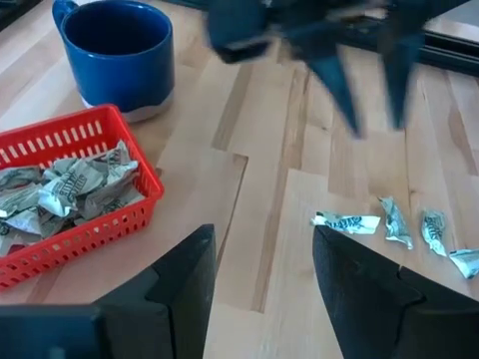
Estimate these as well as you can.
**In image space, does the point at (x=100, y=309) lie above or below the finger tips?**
below

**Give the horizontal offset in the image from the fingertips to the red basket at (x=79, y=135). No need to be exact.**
left: 0.15 m

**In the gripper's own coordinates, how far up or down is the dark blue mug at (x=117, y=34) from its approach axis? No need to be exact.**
up: 0.09 m

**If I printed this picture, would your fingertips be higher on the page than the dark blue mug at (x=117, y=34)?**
no

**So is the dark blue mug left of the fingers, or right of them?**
left

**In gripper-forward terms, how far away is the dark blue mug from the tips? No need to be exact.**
0.30 m

